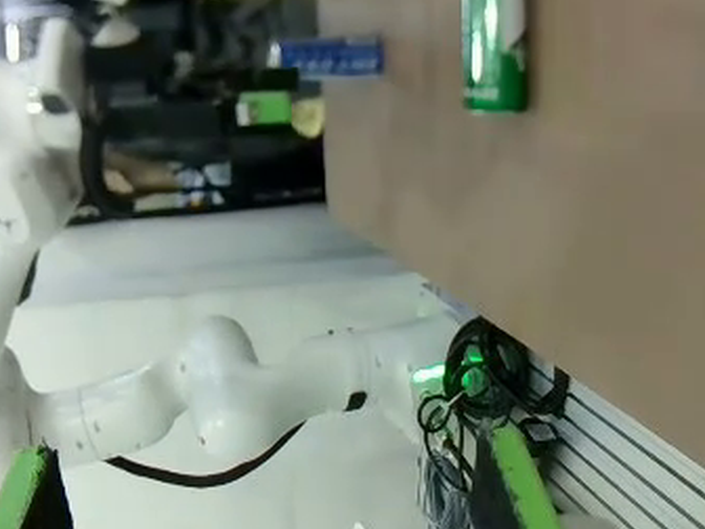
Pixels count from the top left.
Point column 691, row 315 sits 46 cm from the camera.
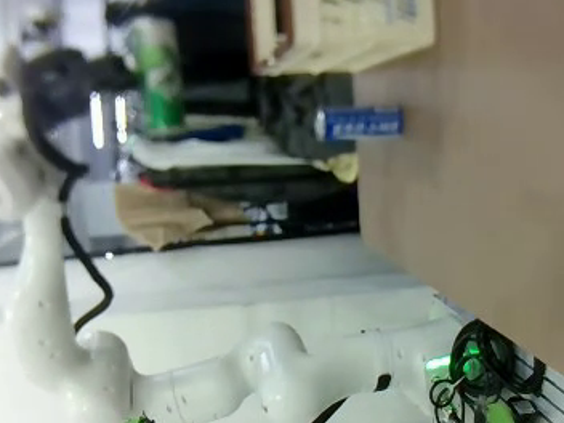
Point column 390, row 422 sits 170 cm from the camera.
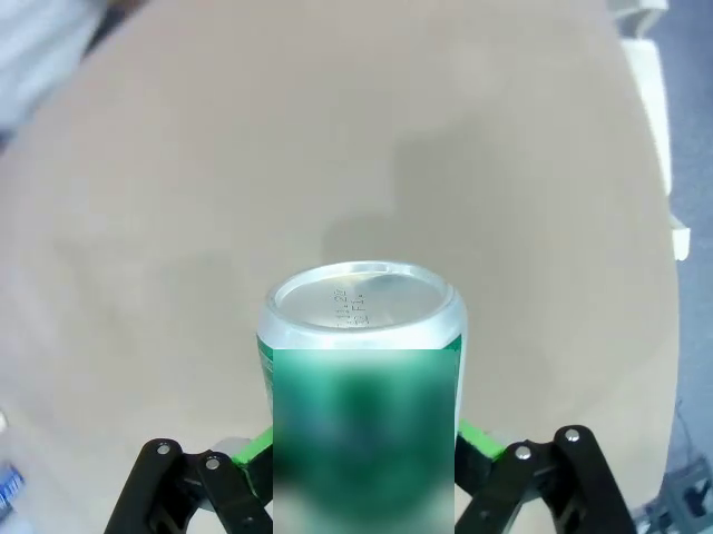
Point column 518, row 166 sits 22 cm from the camera.
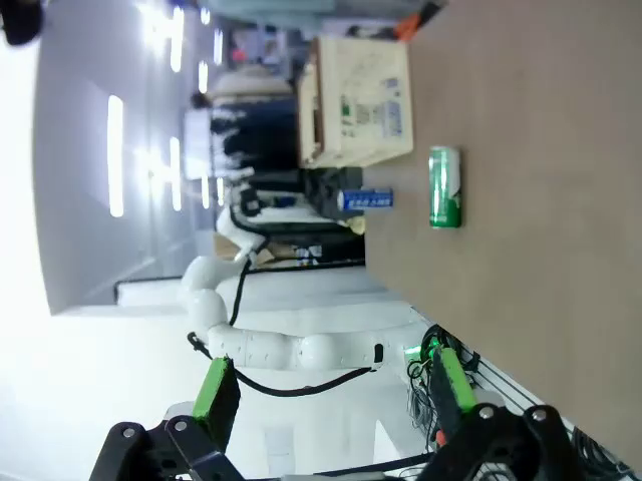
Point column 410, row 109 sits 72 cm from the camera.
